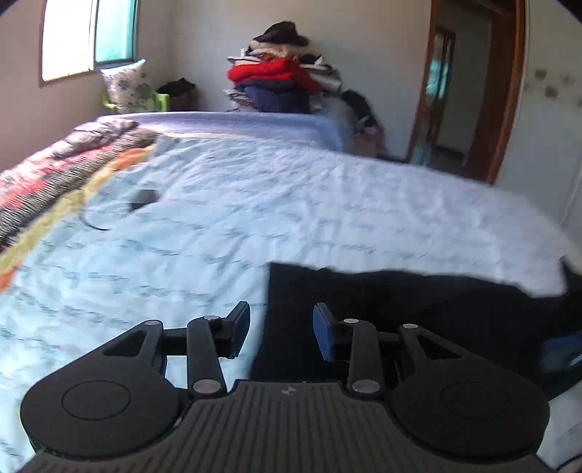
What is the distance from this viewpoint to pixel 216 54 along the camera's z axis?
2.221 metres

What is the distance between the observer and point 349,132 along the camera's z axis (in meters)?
2.070

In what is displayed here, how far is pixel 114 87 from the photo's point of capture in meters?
1.594

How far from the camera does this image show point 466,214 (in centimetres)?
54.0

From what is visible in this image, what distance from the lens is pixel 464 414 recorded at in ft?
0.144

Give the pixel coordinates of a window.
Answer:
(87, 32)

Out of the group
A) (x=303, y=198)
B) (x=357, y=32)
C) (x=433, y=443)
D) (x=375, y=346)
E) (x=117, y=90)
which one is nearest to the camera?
(x=433, y=443)

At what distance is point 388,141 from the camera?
249.7 cm

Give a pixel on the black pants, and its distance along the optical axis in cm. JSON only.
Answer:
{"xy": [407, 305], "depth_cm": 29.6}

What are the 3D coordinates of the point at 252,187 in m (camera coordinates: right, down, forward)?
(-0.068, -0.111, 0.526)

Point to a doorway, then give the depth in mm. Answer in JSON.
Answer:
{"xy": [469, 91], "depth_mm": 2877}

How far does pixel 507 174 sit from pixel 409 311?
1.709 meters

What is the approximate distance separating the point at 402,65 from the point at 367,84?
426 millimetres

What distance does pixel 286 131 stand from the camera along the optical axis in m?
1.096

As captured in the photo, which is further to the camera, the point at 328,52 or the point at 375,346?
the point at 328,52

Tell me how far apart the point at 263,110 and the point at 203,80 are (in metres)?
1.267

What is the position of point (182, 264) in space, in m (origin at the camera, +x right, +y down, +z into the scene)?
(-0.134, 0.027, 0.332)

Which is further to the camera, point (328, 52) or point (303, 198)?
point (328, 52)

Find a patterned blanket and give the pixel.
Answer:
[47, 181]

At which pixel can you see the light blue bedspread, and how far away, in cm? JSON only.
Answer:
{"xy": [254, 203], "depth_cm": 47.1}

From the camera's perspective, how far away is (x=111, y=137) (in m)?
0.844

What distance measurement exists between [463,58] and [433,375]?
4.645 meters
